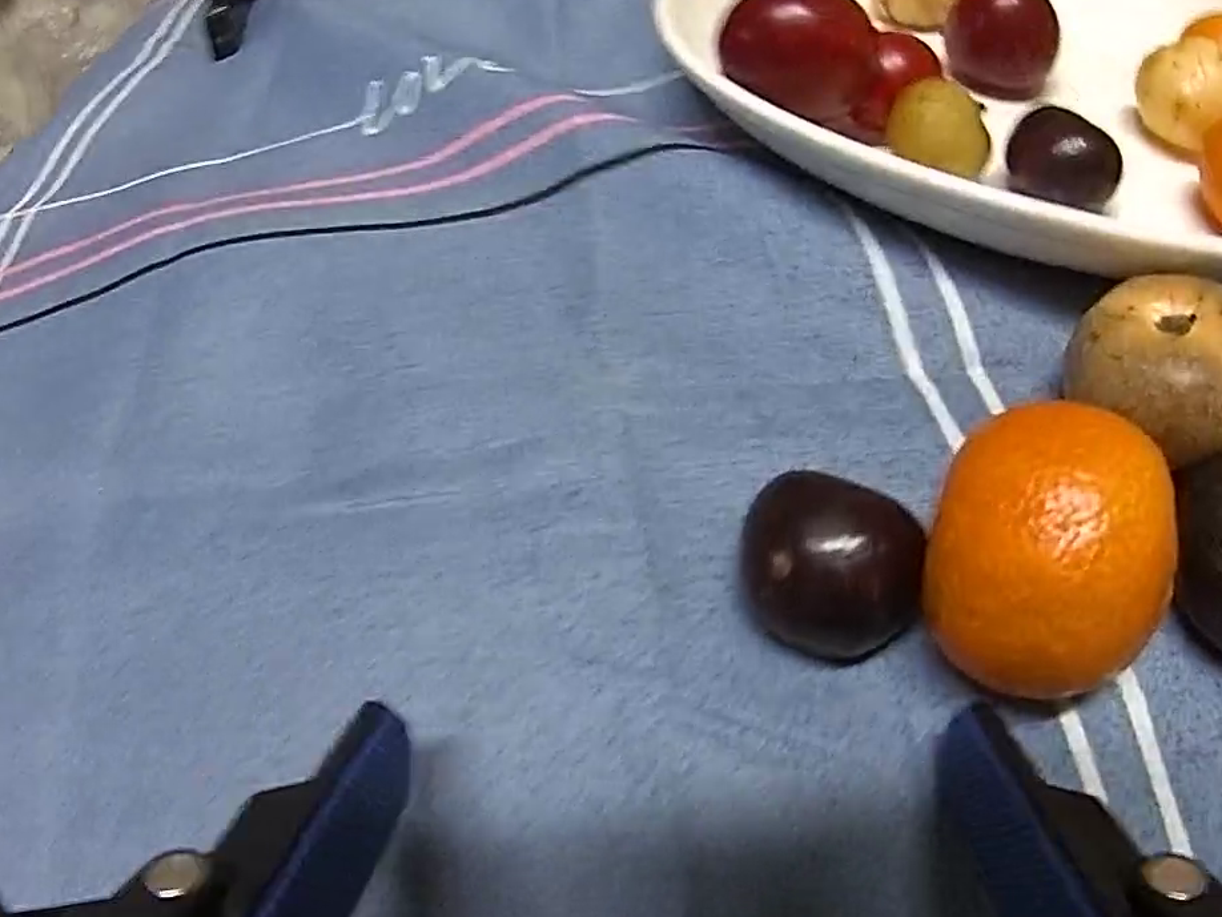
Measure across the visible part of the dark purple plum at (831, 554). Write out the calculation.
True size ≈ 2.9 cm
Edges: (823, 661), (837, 476)
Apparent size = √((837 - 823)² + (661 - 476)²) = 186 px
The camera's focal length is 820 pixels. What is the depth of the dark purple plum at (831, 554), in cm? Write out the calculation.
Distance = focal length × true size / apparent size = 820 × 2.9 / 186 = 12.8 cm
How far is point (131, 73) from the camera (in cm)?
33.2
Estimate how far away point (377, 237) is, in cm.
21.2
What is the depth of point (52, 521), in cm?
16.5
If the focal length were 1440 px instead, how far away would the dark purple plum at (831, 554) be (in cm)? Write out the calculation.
Distance = focal length × true size / apparent size = 1440 × 2.9 / 186 = 22.5 cm
